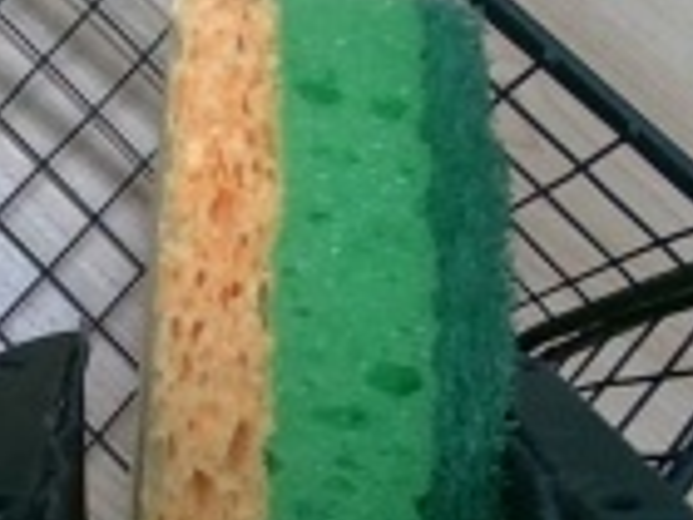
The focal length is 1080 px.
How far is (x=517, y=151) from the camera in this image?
0.209 meters

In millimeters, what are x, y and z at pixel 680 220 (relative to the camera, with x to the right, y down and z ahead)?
(61, -7, 213)

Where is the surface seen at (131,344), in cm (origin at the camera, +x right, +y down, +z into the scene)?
(-3.6, 1.4, 17.9)

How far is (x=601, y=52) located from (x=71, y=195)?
10.4 centimetres

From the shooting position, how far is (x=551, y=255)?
204 mm

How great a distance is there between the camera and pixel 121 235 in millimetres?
184

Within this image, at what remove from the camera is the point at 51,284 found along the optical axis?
179 mm

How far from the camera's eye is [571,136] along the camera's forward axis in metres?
0.212

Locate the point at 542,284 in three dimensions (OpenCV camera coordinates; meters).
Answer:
(0.034, 0.005, 0.202)

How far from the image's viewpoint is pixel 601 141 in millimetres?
213

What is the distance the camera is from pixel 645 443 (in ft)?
0.658

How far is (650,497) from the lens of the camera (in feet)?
0.243

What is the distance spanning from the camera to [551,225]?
20.6cm
